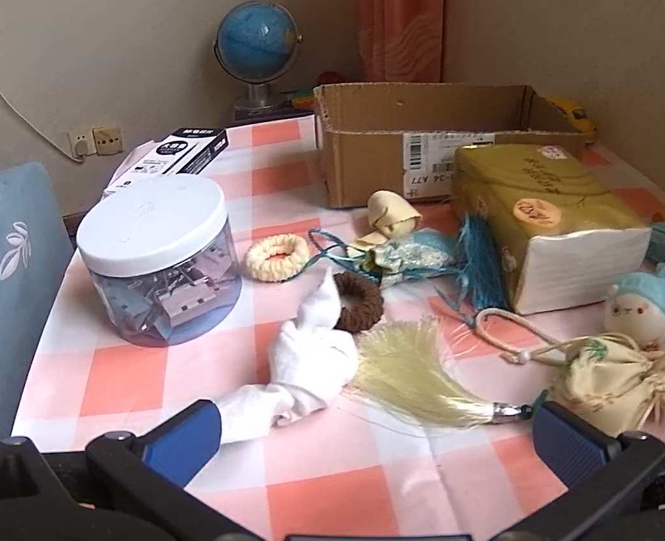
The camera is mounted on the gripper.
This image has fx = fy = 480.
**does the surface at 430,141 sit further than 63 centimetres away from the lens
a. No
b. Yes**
a. No

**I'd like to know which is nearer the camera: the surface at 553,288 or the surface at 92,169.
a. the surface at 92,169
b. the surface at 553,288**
b. the surface at 553,288

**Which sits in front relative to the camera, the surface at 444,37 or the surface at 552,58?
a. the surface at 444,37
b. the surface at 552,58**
b. the surface at 552,58

